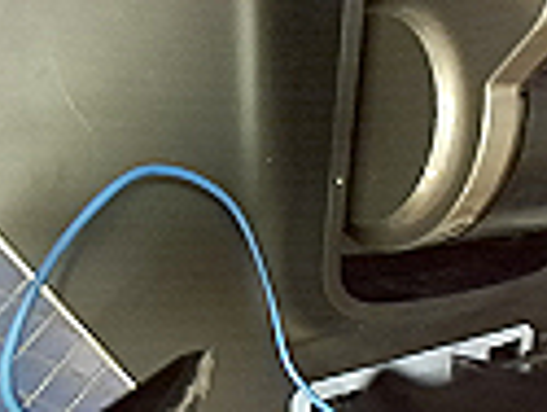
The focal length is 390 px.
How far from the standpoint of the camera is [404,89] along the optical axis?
166 millimetres

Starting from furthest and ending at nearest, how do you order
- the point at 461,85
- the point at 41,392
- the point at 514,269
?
the point at 41,392 > the point at 514,269 > the point at 461,85

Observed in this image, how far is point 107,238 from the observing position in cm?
18.2

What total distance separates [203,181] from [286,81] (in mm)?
65

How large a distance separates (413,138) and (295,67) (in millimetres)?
69

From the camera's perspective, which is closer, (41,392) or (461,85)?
(461,85)

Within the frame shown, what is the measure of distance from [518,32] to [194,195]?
146mm

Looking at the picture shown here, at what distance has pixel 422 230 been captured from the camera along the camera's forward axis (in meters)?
0.173

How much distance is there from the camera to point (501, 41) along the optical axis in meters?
0.139

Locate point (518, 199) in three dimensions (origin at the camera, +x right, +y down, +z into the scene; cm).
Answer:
(10.4, -0.3, 17.2)

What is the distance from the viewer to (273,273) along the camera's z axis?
0.721ft

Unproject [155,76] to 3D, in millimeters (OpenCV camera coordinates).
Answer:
(-56, -61, 185)

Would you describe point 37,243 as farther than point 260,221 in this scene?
No

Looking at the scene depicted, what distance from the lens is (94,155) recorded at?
177 millimetres

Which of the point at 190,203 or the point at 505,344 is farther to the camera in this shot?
the point at 505,344

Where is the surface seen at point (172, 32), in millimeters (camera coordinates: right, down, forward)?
(-48, -82, 185)

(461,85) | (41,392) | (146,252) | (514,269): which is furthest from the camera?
(41,392)

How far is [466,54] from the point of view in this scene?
149 millimetres

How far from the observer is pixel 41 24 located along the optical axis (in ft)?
0.536

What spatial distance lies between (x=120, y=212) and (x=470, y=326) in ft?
0.878

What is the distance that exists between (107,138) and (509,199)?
17.8 cm

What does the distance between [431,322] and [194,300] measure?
0.574 feet

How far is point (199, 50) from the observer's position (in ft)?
0.627
